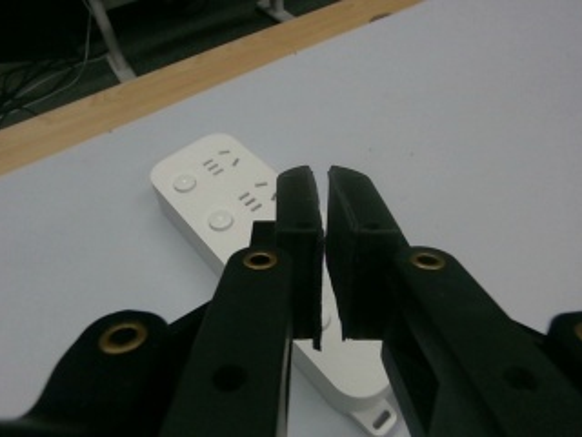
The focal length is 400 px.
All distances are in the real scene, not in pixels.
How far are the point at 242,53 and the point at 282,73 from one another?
0.093 metres

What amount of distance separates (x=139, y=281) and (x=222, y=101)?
0.630 ft

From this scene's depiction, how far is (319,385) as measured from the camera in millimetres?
199

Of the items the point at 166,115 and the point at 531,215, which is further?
the point at 166,115

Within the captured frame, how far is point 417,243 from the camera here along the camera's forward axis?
262 millimetres

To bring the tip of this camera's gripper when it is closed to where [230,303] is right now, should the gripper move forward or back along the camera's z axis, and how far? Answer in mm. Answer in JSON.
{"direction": "back", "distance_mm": 43}

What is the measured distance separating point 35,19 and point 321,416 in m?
1.856

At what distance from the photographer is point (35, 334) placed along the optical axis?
0.237m

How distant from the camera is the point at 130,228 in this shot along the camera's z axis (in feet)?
0.927

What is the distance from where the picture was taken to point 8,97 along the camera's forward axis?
156.6 cm

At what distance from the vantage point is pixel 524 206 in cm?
27.6

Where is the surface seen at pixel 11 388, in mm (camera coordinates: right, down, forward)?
(-155, 94, 217)

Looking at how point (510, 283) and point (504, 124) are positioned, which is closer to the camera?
point (510, 283)

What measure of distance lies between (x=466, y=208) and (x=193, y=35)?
6.043 ft

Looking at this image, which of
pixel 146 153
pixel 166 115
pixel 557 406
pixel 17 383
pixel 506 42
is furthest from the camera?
pixel 506 42

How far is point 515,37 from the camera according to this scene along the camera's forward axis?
1.356 feet

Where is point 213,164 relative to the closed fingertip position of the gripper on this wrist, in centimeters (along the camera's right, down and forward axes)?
(-5.8, -3.2, 16.3)

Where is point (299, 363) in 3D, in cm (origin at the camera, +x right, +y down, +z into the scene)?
(0.4, 7.6, 20.8)

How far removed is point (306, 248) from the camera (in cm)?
8.3

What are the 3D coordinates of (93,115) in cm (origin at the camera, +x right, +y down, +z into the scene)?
(-19.9, -10.4, 39.6)

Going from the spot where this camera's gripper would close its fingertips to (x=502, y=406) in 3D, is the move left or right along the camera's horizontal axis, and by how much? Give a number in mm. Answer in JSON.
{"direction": "right", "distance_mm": 21}

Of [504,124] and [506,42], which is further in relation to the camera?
[506,42]

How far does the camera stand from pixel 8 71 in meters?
1.677

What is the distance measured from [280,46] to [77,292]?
1.136 feet

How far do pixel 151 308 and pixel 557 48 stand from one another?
45.0 centimetres

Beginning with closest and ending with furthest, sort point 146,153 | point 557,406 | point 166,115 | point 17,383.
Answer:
1. point 557,406
2. point 17,383
3. point 146,153
4. point 166,115

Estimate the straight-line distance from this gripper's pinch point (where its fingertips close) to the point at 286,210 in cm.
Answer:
1.8
